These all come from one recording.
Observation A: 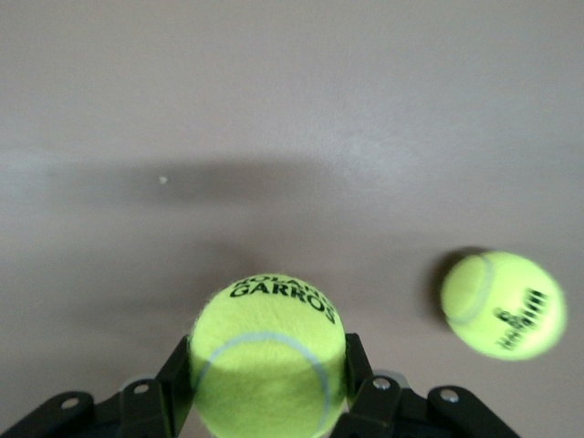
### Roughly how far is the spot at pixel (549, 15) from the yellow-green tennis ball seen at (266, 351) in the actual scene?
28.4 cm

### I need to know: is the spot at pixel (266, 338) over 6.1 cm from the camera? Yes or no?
Yes

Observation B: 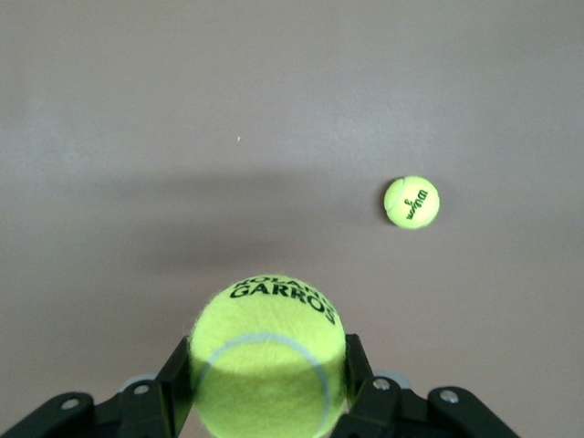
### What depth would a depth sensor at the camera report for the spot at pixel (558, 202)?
48.6 cm

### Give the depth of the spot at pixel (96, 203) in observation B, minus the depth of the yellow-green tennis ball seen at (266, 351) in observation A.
38.3 cm

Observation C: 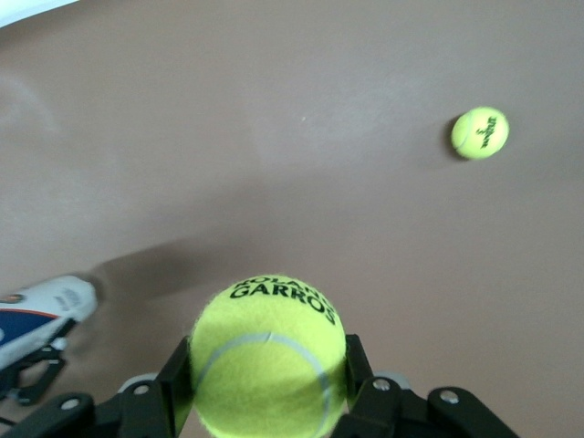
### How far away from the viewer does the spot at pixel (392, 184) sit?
53.0 cm

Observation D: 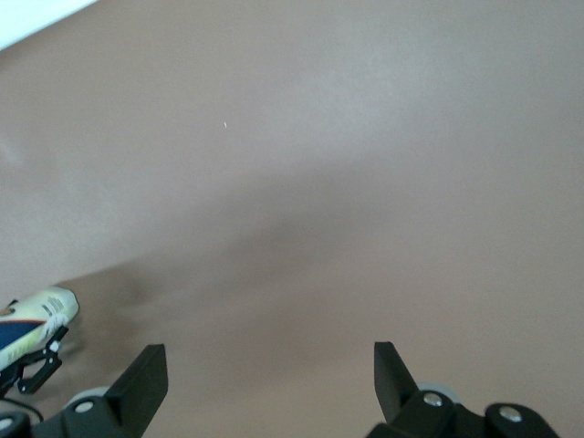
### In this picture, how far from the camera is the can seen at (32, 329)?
52.7 cm

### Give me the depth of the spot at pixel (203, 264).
60.2 cm

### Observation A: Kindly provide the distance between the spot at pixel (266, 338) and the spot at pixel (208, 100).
18.5 cm

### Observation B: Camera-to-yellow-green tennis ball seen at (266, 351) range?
11.8 cm

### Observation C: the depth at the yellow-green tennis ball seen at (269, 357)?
11.7 cm

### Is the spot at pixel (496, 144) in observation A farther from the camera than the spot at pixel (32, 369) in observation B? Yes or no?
No

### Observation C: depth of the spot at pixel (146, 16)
49.1 cm

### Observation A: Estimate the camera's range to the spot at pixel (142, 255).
26.3 cm

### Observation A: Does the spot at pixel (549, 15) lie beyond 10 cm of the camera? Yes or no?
Yes

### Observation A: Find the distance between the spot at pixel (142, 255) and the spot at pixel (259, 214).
9.4 cm

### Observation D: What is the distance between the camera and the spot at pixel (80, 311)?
63.5 cm

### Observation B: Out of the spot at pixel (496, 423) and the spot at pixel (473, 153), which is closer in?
The spot at pixel (496, 423)

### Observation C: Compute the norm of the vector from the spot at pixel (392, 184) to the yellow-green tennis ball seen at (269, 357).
45.2 cm

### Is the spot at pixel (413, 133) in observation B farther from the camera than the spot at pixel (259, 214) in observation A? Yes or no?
Yes

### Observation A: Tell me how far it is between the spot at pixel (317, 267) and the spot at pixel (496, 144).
15.6 cm

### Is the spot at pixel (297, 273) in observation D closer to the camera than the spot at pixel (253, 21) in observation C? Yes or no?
No

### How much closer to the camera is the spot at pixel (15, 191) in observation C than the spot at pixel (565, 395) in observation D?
8.1 cm

